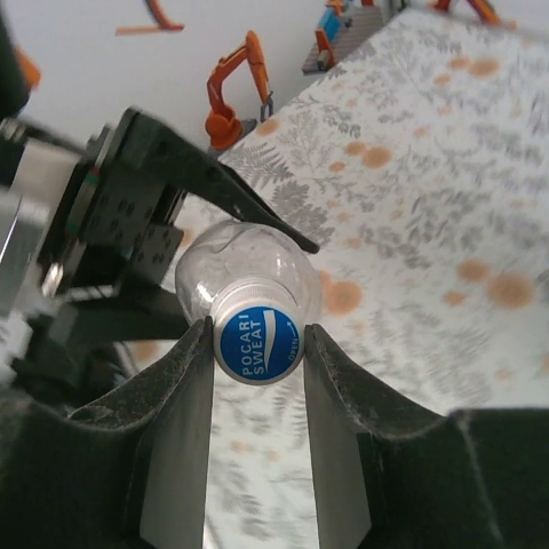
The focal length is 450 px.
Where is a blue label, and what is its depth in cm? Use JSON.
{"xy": [260, 337], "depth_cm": 14.0}
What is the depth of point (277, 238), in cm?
19.8
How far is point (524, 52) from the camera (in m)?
0.618
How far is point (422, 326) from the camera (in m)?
0.466
